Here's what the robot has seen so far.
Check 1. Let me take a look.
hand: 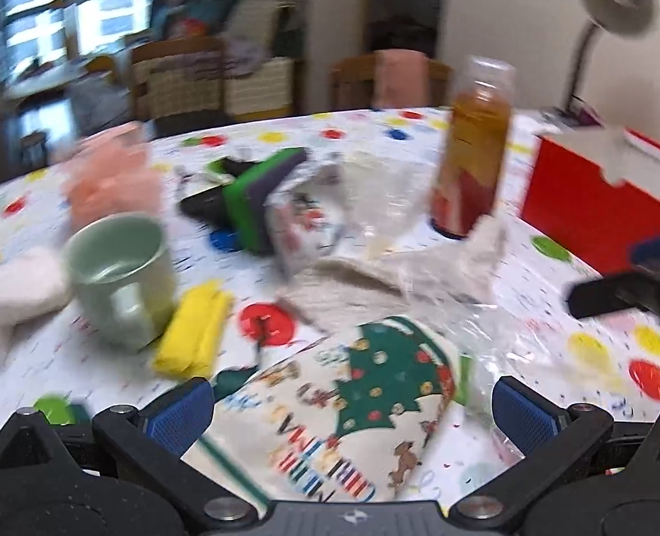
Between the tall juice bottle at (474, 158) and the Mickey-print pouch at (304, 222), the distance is 18.0 centimeters.
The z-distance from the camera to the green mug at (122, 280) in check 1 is 26.4 centimeters.
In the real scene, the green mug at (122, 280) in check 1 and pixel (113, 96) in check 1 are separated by 246.7 centimeters, point to point.
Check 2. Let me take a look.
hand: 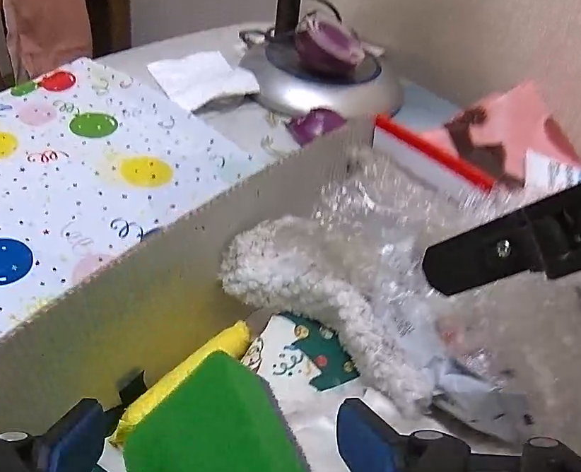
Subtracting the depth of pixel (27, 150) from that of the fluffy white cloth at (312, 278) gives -18.9 centimeters.
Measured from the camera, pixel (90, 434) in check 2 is 11.6 centimeters away.
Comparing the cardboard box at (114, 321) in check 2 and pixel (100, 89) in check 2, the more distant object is pixel (100, 89) in check 2.
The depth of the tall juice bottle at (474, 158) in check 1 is 40.3 centimeters.
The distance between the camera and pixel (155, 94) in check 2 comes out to 51.1 centimeters.
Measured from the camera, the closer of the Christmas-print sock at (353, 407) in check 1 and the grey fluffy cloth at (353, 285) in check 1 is the Christmas-print sock.
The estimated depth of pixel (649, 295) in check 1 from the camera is 14.2 centimeters.
